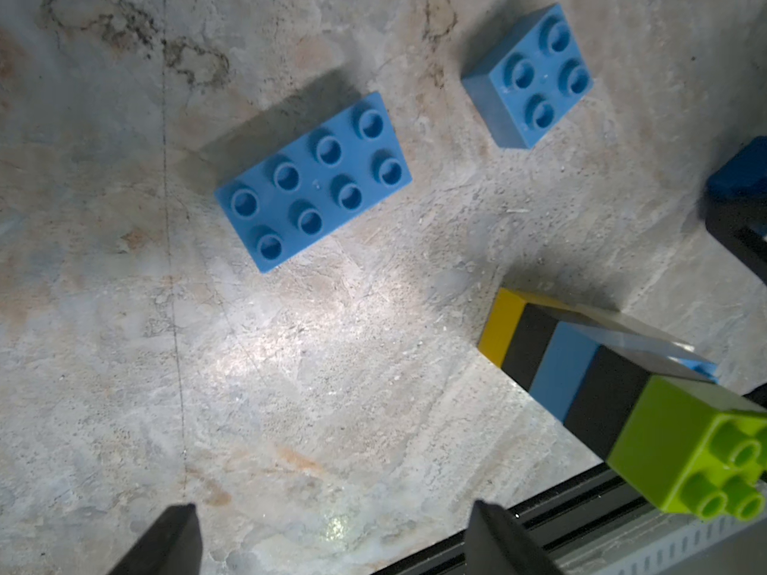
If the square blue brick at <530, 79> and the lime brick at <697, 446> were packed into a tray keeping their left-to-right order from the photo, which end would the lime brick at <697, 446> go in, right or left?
Right
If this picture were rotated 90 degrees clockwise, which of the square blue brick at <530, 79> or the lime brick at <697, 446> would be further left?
The lime brick
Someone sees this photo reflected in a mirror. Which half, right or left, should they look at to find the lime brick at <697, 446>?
Left
